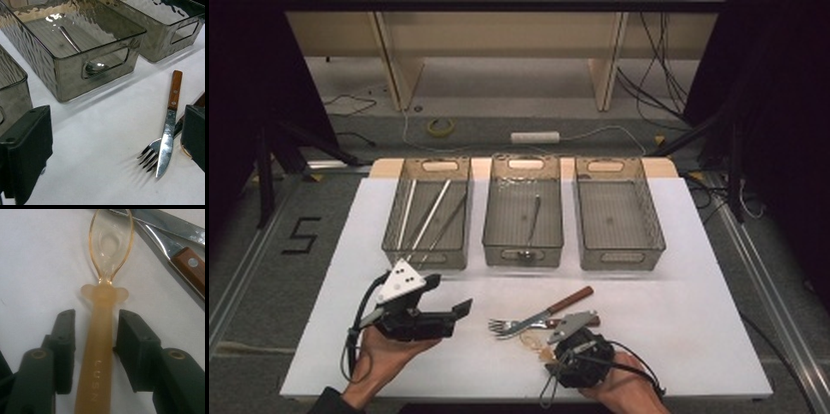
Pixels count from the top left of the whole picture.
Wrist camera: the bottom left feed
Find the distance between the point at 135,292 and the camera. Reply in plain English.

The camera's distance to the point at 135,292 comes out to 4.7 in.

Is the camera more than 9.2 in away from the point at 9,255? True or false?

false

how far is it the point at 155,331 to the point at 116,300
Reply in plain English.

The 3D distance between the point at 155,331 and the point at 116,300 comes to 1.2 in.

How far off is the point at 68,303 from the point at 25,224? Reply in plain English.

Measured in 3D, the distance from the point at 25,224 to the point at 68,303 is 2.6 in.

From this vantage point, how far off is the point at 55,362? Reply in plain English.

From the lens, the point at 55,362 is about 2.7 in away.

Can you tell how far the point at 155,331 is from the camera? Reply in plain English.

From the viewpoint of this photo, the point at 155,331 is 4.6 in away.

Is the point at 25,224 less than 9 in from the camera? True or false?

true

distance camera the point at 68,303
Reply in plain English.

Seen from the camera, the point at 68,303 lies at a depth of 4.5 in.

